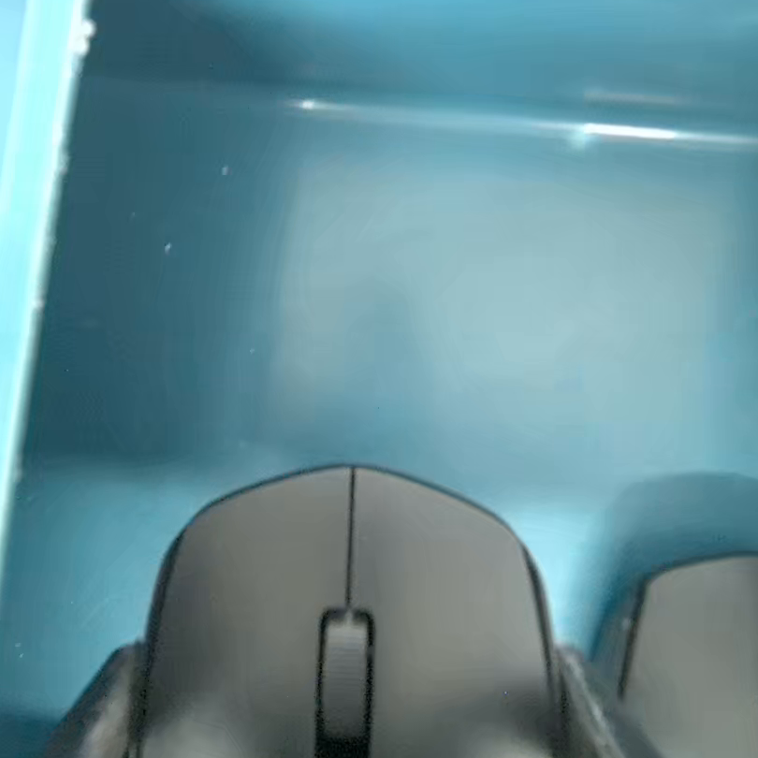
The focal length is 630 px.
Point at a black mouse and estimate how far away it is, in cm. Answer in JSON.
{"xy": [332, 689], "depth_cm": 7.3}
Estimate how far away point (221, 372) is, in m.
0.153
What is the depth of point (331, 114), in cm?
15.1
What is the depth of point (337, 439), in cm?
15.0
